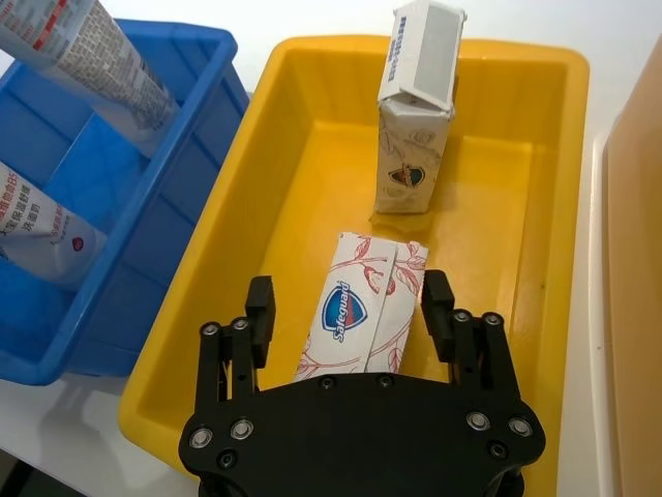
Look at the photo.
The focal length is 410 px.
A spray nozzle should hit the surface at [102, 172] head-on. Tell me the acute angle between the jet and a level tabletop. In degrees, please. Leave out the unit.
89

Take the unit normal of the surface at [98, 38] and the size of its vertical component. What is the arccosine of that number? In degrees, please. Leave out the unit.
77

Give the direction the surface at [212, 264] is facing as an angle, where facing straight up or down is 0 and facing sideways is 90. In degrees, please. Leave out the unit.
89

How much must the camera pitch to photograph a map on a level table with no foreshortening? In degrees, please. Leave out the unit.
27

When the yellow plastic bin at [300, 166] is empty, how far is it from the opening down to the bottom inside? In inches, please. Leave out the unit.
2.6

